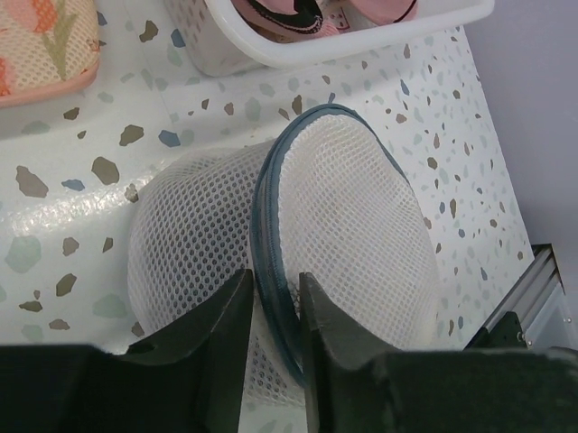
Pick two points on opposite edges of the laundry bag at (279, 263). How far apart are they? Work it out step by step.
Real size ≈ 18.2 cm
Edge pixels: (142, 324), (417, 203)
Apparent size = √((417 - 142)² + (324 - 203)²) = 300 px
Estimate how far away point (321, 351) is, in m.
0.071
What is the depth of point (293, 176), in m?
0.166
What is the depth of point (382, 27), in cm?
24.3
